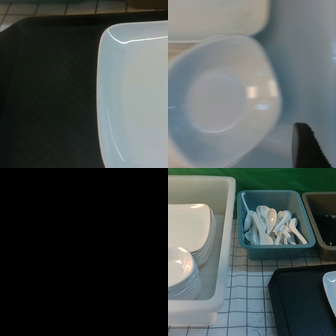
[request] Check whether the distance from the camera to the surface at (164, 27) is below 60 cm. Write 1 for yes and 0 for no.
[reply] 1
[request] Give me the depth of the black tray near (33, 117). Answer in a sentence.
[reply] The depth at the black tray near (33, 117) is 38.3 cm.
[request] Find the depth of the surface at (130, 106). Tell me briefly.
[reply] The depth at the surface at (130, 106) is 36.8 cm.
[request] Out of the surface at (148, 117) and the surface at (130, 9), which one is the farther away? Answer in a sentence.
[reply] Between the surface at (130, 9) and the surface at (148, 117), the one that lies farther from the camera is the surface at (130, 9).
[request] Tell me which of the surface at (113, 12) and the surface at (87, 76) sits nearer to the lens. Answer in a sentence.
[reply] In the comparison between the surface at (113, 12) and the surface at (87, 76), the closer to the camera is the surface at (87, 76).
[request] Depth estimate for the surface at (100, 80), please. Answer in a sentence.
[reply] The camera sees the surface at (100, 80) at a depth of 38.8 cm.
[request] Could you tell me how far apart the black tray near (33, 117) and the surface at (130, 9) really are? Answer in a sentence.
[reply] The estimated distance from the surface at (130, 9) to the black tray near (33, 117) is 23.7 cm.
